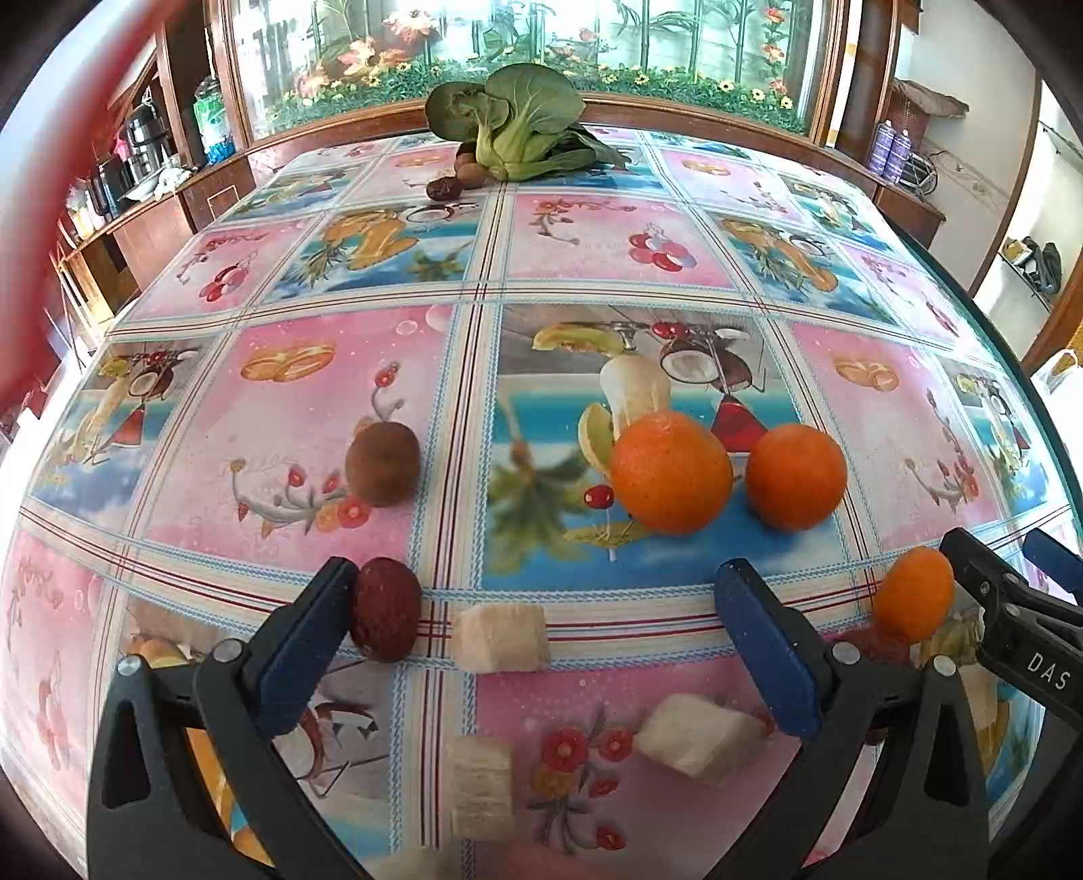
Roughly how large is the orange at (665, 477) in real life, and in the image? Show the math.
True size ≈ 3.1 cm
Edge pixels: (630, 513), (711, 432)
Size in the image = √((711 − 630)² + (513 − 432)²) = 115 px
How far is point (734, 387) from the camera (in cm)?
15.5
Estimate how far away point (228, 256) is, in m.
0.233
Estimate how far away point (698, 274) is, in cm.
20.3
